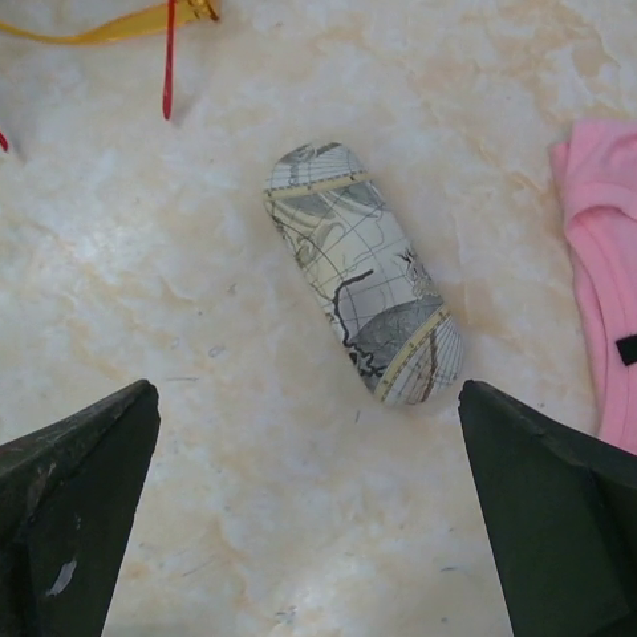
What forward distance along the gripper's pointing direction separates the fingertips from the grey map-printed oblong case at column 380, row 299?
Looks like 0.107 m.
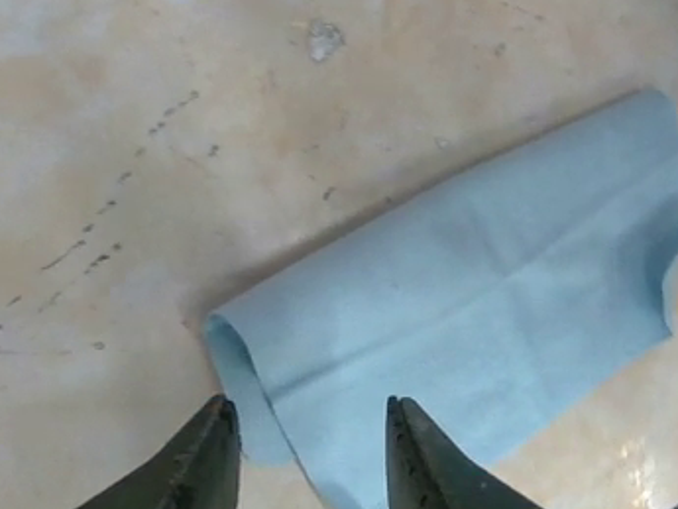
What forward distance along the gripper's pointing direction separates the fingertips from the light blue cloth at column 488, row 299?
Looks like 0.051 m.
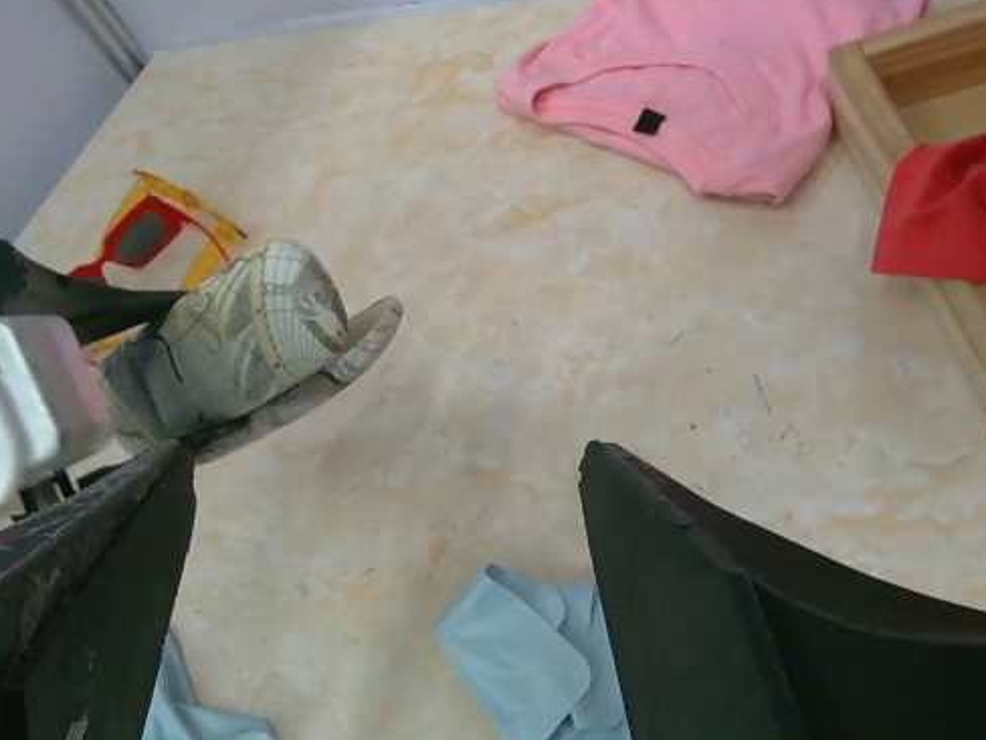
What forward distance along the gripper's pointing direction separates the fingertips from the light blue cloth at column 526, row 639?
Looks like 0.051 m.
